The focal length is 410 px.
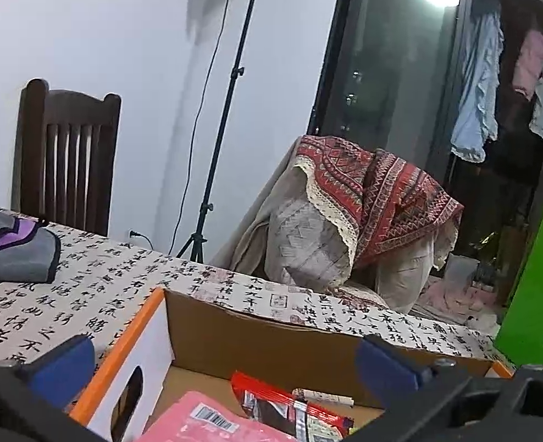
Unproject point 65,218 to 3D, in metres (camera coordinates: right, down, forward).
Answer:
(-0.471, -0.009, 0.860)

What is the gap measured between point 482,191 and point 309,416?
10.929ft

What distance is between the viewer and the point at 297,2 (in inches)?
66.10

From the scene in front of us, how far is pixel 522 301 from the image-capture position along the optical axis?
54.1 centimetres

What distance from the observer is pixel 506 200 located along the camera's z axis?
3143 mm

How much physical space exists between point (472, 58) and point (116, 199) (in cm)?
231.6

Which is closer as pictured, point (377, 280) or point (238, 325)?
point (238, 325)

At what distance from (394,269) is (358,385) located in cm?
89.9

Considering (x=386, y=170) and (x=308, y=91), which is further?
(x=308, y=91)

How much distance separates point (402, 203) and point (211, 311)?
863 mm

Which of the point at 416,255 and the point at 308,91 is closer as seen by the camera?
the point at 416,255

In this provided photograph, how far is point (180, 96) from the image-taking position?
174.1 cm

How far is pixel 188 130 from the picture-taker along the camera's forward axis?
5.843ft

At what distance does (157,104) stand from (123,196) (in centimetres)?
38.4

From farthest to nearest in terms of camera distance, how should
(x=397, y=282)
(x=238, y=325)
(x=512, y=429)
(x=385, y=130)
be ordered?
(x=385, y=130), (x=397, y=282), (x=238, y=325), (x=512, y=429)

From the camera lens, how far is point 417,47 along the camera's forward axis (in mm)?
1854

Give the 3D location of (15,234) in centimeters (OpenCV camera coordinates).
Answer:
(-32.6, 1.5, 45.5)

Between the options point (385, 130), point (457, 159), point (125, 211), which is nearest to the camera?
point (125, 211)

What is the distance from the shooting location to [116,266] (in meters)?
0.51

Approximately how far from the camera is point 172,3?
130.5cm

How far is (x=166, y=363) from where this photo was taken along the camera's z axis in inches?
12.44

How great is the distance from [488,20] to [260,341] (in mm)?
2775

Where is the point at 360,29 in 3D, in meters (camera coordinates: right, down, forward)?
(0.454, -0.932, 1.832)
